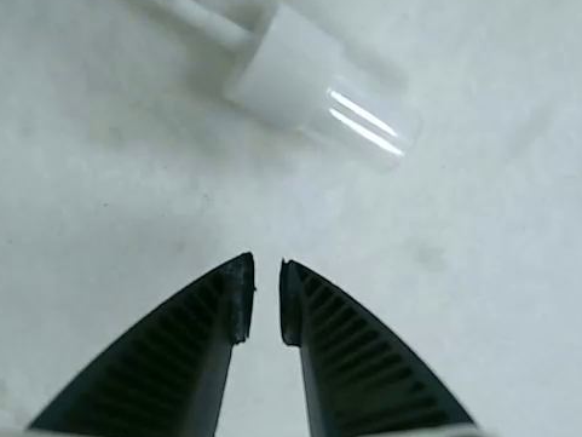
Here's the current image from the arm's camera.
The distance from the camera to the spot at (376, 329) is 0.107 m.
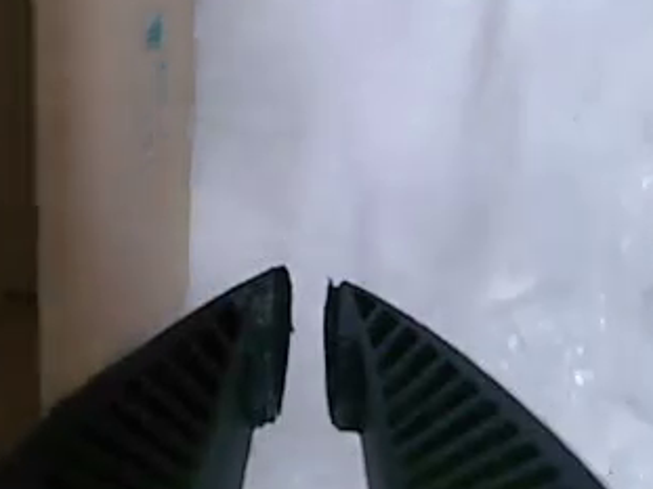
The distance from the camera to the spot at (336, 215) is 0.150 m.
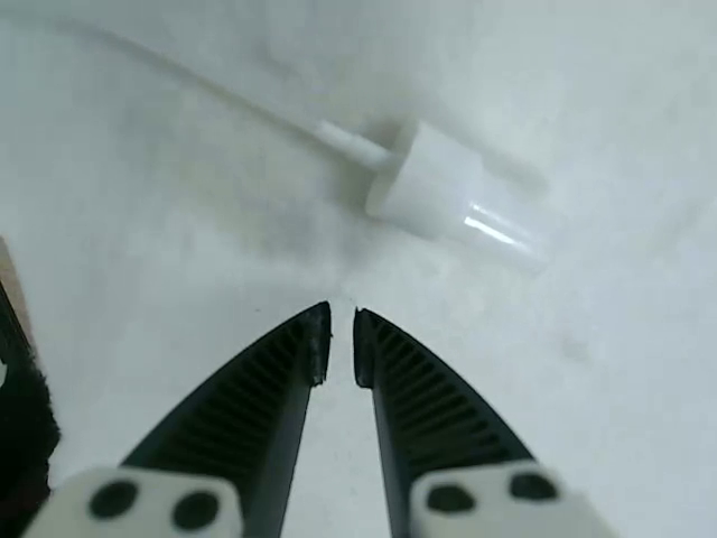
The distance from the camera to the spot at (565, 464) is 0.175 m.
